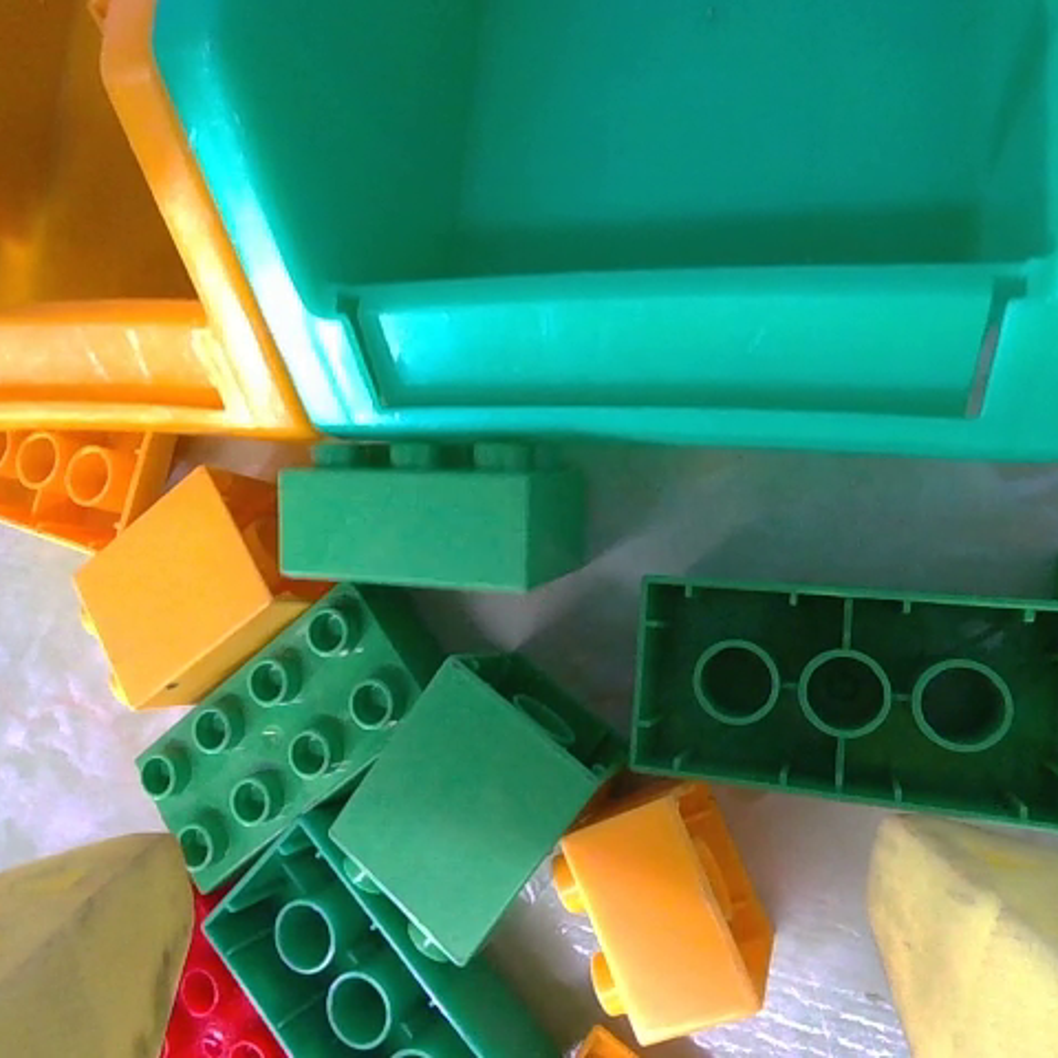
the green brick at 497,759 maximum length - 4.6 centimeters
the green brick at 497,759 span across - 3.1 centimeters
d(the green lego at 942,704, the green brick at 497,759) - 6.8 centimeters
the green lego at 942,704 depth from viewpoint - 12.9 centimeters
